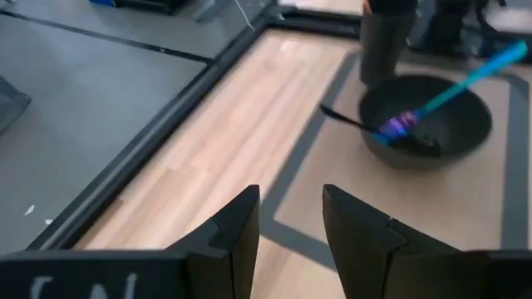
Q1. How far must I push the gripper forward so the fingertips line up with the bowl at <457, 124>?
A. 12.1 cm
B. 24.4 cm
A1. B

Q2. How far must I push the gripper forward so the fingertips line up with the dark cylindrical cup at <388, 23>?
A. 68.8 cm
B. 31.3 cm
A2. B

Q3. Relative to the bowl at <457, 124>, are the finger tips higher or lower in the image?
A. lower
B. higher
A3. A

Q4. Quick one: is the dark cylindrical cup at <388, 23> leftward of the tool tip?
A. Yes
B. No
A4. B

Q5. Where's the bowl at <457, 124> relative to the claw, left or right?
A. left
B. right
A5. B

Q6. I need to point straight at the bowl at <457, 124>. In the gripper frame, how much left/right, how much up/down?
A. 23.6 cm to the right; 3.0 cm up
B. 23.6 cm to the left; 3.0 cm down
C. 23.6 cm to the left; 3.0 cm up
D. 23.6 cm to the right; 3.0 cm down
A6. D

